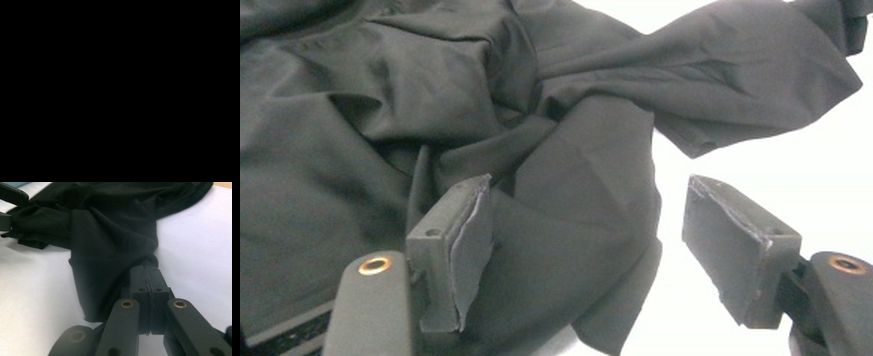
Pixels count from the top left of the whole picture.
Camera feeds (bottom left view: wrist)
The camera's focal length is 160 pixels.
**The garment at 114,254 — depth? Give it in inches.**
7.3 in.

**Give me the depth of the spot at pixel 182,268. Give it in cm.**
I'd estimate 17.9 cm.

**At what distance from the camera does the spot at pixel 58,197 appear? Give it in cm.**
It's roughly 27.9 cm from the lens.

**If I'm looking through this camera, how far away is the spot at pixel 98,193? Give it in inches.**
About 9.7 in.

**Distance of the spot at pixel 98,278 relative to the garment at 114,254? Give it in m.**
Estimated: 0.036 m.

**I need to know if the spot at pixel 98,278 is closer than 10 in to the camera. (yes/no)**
Yes.

